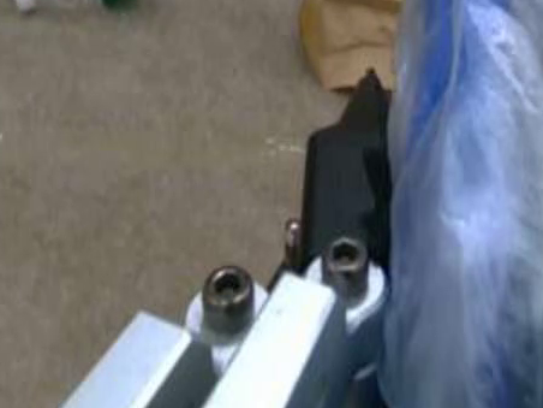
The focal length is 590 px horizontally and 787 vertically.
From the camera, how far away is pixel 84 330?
51.4 centimetres

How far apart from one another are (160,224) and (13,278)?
12.6 centimetres

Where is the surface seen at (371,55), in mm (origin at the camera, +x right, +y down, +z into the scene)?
(130, -141, 730)

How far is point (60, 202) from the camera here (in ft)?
1.91

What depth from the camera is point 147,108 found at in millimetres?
672

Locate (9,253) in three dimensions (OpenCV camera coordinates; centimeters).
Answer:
(-22.3, 3.0, 54.5)

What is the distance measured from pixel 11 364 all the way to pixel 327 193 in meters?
0.44

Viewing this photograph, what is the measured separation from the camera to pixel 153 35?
0.74 meters

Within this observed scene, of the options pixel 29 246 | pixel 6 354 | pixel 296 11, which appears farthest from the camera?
pixel 296 11

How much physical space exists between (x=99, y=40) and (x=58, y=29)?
4.8cm

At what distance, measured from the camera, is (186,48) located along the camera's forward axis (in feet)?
2.43

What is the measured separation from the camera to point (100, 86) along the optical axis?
2.230ft

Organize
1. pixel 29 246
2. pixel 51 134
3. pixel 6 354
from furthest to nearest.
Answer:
pixel 51 134, pixel 29 246, pixel 6 354

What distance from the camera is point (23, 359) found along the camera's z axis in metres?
0.49

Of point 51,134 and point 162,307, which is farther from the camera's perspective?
point 51,134

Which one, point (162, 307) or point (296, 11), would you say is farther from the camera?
point (296, 11)

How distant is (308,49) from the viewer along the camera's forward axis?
75.1 cm

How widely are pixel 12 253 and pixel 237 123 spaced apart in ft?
0.81

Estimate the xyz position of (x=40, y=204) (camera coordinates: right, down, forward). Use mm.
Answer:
(-211, -2, 578)

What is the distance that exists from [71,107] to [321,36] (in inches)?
11.60

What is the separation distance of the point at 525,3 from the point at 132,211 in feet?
1.72

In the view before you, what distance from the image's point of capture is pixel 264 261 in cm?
58.0

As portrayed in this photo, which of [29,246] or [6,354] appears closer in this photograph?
[6,354]
